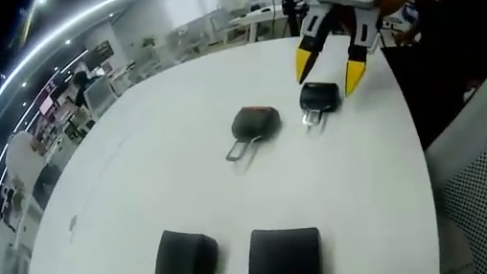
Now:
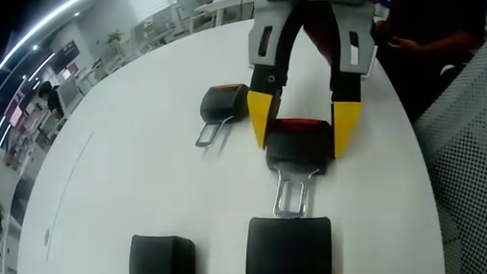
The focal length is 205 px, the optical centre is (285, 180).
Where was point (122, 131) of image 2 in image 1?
[157, 137]
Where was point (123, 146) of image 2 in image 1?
[157, 151]
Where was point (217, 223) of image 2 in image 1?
[239, 229]
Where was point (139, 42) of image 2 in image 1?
[173, 49]
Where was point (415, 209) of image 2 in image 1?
[418, 231]
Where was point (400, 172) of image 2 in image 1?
[407, 196]
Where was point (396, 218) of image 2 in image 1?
[398, 238]
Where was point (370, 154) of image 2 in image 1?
[381, 178]
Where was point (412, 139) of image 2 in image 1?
[423, 165]
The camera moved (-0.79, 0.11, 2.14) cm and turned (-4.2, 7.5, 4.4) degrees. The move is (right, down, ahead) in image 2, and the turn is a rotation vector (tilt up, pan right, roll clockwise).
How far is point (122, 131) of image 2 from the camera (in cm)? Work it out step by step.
Match in image 1: (157, 137)
Lens distortion: too large to triangulate
Estimated depth ≈ 23.3 cm
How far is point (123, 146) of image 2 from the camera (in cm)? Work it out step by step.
Match in image 1: (157, 151)
Lens distortion: too large to triangulate
Estimated depth ≈ 21.3 cm
